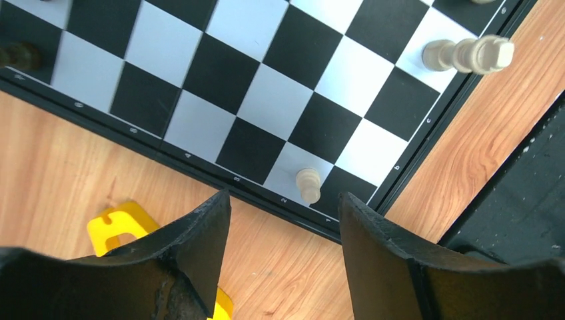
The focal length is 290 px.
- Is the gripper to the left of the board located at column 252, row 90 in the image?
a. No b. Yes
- a
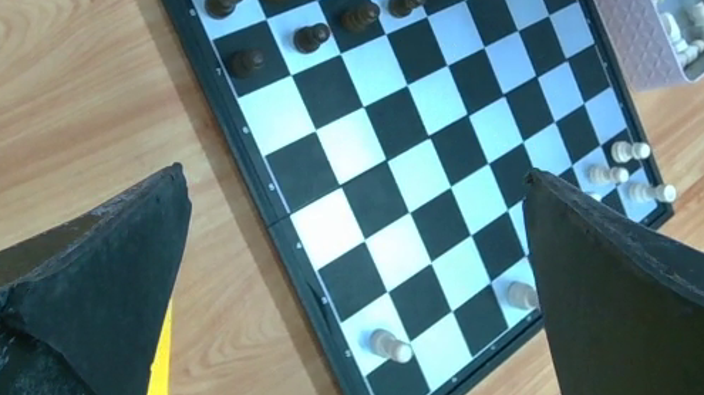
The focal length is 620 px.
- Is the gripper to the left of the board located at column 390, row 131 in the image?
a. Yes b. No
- a
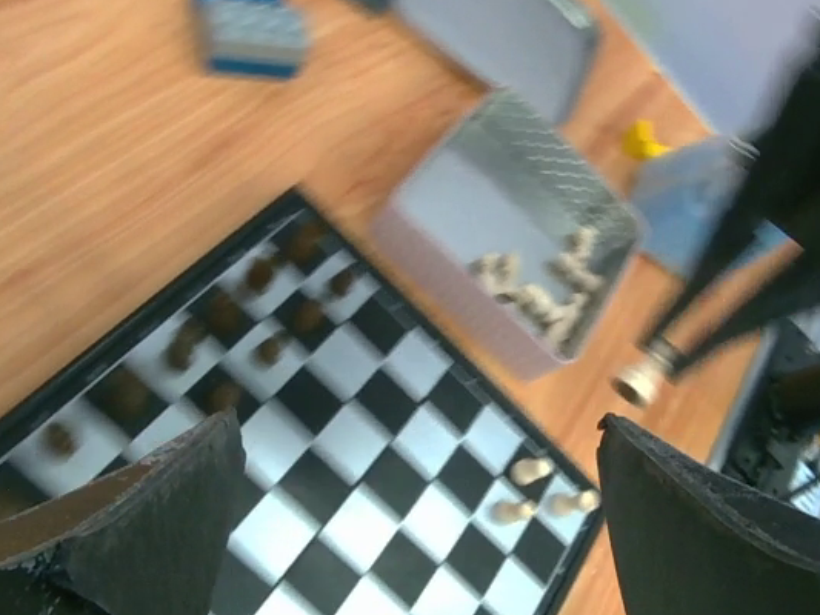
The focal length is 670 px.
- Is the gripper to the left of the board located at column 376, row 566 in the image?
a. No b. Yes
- a
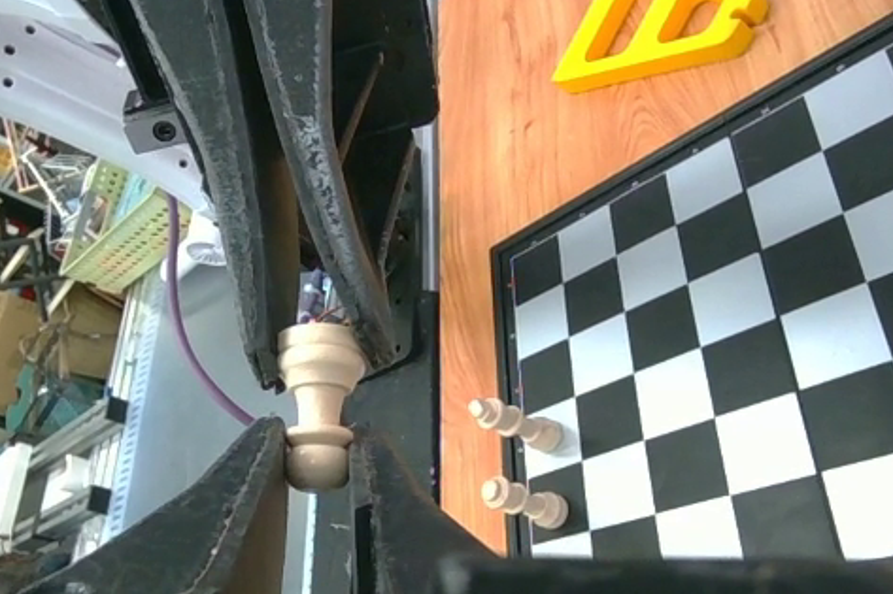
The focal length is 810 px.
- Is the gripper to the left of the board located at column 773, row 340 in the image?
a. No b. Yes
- b
